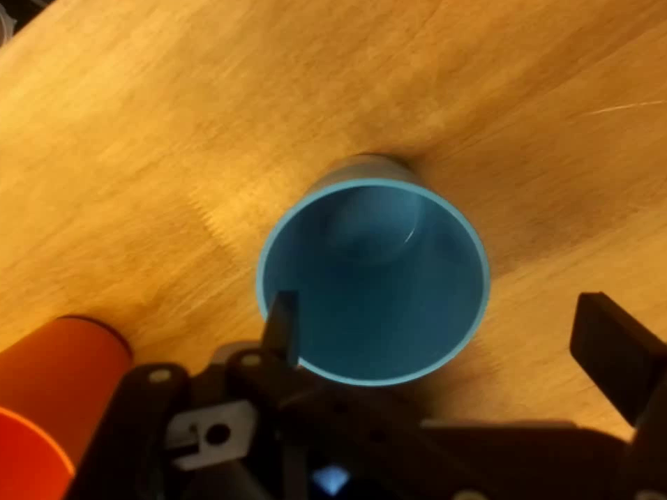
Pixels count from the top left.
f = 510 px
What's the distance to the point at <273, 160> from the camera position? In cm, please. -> Approximately 24.0cm.
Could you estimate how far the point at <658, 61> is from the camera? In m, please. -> Approximately 0.216m.
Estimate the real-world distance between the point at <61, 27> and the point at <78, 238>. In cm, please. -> Approximately 9.8cm.
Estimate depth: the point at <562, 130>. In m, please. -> Approximately 0.229m.
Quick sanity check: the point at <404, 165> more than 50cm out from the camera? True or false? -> False.
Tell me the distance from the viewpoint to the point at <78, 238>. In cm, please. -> Approximately 26.0cm.
